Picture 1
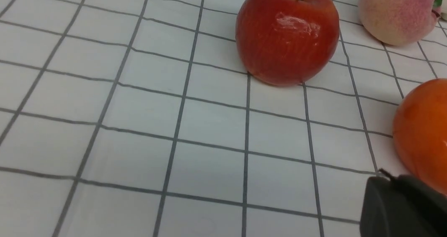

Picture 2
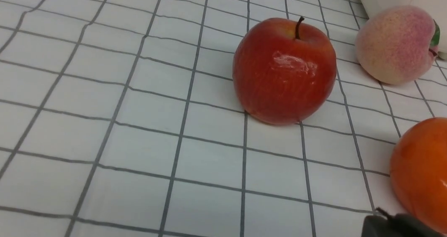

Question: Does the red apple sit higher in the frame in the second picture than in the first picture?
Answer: no

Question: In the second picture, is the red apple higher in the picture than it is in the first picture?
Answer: no

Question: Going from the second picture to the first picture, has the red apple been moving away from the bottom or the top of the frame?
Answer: the bottom

